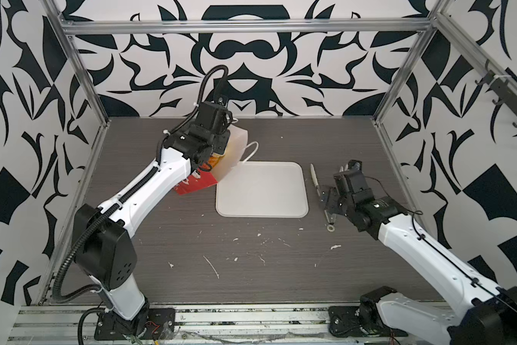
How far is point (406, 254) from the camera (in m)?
0.52
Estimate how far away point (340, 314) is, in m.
0.76
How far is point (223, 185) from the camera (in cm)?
100.4
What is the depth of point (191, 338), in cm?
73.3
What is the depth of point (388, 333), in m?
0.73
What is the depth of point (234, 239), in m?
0.89
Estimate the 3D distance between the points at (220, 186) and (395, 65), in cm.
79.8
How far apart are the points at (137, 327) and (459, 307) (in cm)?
61.8
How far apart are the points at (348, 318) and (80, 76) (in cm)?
117.1
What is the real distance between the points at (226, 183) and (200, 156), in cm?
43.4
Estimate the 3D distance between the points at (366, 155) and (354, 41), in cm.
43.0
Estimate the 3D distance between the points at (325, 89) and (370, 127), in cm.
25.6
